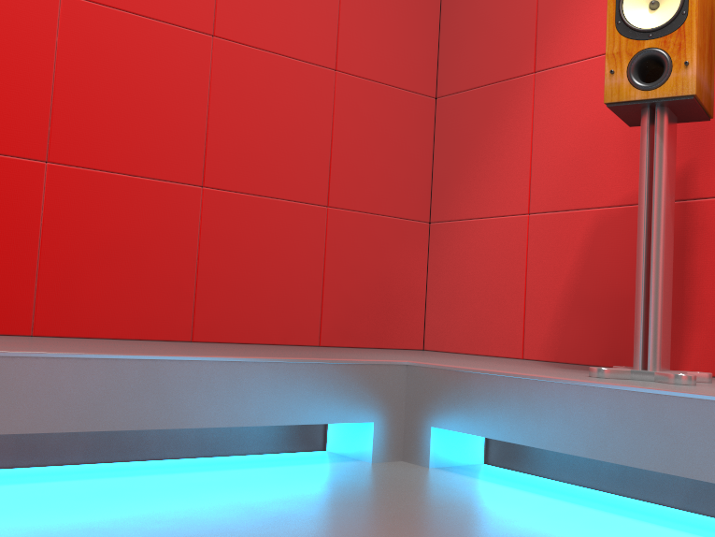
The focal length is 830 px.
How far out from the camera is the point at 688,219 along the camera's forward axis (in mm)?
2413

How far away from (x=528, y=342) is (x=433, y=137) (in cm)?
94

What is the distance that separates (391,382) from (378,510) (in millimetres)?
580

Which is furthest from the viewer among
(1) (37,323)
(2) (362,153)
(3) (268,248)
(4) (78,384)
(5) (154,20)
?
(2) (362,153)

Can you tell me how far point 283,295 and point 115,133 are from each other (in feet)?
2.57

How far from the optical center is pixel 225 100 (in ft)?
8.93

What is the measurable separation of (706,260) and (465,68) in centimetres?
125

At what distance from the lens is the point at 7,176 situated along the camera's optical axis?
90.2 inches

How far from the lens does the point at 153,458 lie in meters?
1.91

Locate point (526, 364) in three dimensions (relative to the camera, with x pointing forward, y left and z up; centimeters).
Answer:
(246, -50, -28)

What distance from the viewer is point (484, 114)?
10.1 ft

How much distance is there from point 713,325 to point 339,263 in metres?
1.26

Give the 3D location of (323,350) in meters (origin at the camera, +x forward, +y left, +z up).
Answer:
(2.62, 0.11, -0.26)

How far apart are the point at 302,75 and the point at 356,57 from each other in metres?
0.26

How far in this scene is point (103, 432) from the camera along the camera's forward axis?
6.03ft

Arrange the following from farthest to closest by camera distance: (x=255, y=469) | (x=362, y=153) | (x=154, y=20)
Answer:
(x=362, y=153)
(x=154, y=20)
(x=255, y=469)

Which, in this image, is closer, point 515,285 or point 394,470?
point 394,470

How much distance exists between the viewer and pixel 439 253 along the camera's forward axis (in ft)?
10.6

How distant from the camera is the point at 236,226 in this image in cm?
274

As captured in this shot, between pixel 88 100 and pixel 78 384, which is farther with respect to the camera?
pixel 88 100

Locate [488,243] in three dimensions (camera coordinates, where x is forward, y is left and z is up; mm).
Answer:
(3021, -474, 90)

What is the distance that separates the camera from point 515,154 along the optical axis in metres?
2.95
